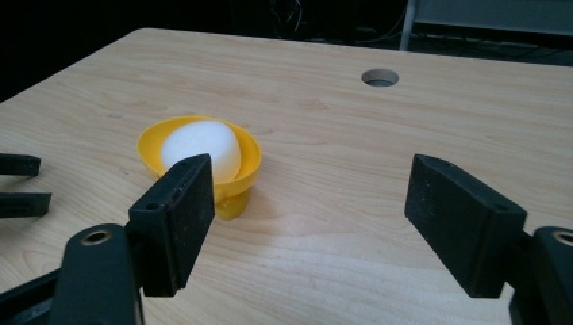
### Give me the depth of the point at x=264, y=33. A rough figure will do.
Close to 1.65 m.

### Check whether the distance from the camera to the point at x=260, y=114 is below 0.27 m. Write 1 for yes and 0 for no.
0

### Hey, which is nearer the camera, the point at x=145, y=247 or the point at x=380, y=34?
The point at x=145, y=247 is the nearer one.

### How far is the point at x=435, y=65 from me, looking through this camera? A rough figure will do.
Estimated at 0.41 m.

